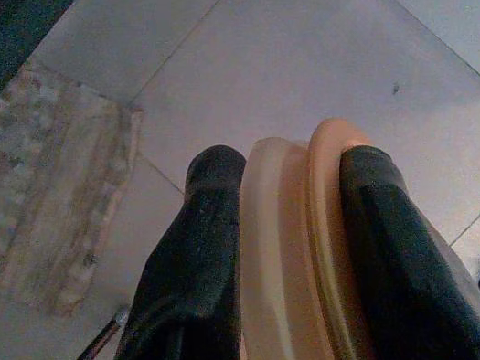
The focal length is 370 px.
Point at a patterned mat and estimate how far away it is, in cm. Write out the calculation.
Location: (48, 189)
Opposite edges: (0, 291), (76, 82)
Apparent size = sqrt((76 - 0)**2 + (291 - 82)**2) = 222 px
Actual size ~ 38.0 cm
Depth = focal length * actual size / apparent size = 370 * 38.0 / 222 = 63.3 cm
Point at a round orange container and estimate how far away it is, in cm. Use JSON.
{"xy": [286, 253], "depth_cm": 7.1}
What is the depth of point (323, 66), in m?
0.618
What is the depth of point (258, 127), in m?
0.633
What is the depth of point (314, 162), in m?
0.084
